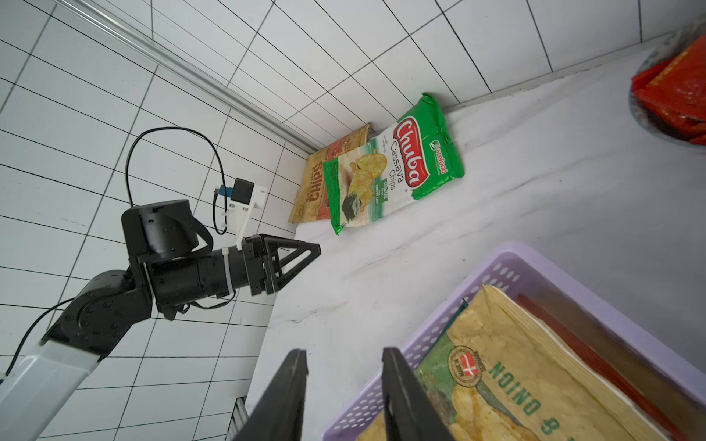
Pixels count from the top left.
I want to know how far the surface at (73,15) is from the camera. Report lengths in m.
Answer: 0.495m
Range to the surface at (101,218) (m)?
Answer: 0.530m
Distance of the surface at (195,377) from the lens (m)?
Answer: 0.644m
